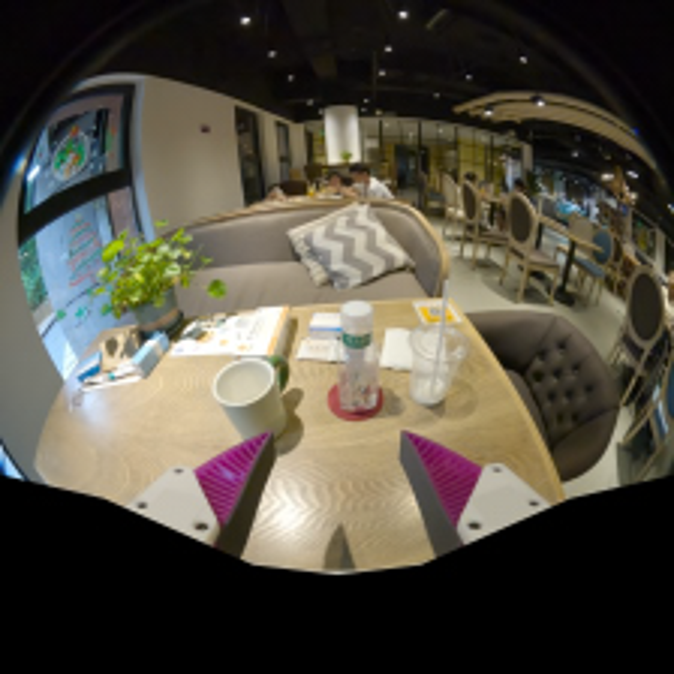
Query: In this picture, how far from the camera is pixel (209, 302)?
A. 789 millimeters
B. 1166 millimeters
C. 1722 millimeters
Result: B.
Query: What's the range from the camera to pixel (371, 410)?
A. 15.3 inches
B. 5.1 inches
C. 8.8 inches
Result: A.
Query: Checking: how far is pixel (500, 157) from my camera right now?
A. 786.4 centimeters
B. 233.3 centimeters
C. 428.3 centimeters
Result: C.
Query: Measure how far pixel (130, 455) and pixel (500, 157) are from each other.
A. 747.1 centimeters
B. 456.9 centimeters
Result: A.
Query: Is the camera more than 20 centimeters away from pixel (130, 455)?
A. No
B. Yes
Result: B.
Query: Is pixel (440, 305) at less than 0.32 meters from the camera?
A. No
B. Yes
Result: A.
